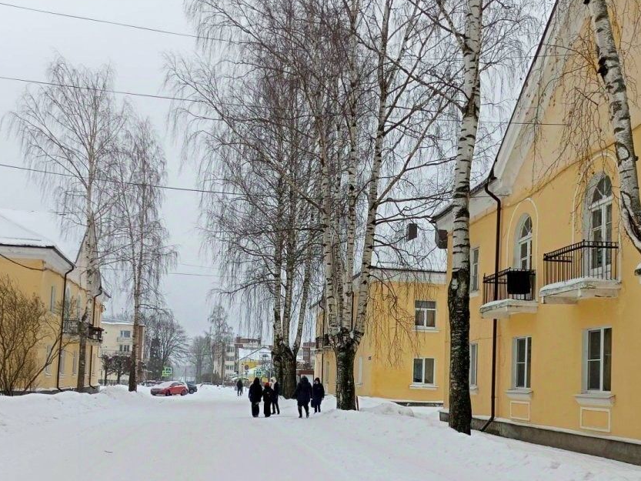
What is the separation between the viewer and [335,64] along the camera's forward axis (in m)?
18.6

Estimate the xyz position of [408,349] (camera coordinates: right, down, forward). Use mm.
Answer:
(4398, 5470, 37682)

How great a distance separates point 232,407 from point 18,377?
1185 centimetres

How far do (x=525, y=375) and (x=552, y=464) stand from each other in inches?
385

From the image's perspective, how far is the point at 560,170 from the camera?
16932 millimetres

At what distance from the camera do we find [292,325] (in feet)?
134

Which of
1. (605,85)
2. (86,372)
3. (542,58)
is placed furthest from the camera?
(86,372)

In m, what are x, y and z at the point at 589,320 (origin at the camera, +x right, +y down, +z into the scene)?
(5.55, 1.65, 15.40)

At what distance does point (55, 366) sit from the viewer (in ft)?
120

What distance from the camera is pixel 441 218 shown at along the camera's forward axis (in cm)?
2373

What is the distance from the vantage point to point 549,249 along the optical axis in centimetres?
1735

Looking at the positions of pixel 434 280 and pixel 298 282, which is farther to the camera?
pixel 434 280

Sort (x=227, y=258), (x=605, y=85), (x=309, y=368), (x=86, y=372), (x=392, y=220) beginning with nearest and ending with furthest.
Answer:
1. (x=605, y=85)
2. (x=392, y=220)
3. (x=227, y=258)
4. (x=86, y=372)
5. (x=309, y=368)

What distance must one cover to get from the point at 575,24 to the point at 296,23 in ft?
22.9

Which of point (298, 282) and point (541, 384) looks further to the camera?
point (298, 282)

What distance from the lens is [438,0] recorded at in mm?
13477

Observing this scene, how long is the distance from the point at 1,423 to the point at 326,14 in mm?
11328

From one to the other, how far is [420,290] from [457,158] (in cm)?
827

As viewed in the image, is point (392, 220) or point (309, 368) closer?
point (392, 220)

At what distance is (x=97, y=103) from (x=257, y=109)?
467 inches

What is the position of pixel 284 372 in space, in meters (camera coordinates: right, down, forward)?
(-1.63, 5.98, 34.39)

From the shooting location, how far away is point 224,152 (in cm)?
2499

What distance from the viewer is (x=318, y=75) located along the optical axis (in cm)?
1953
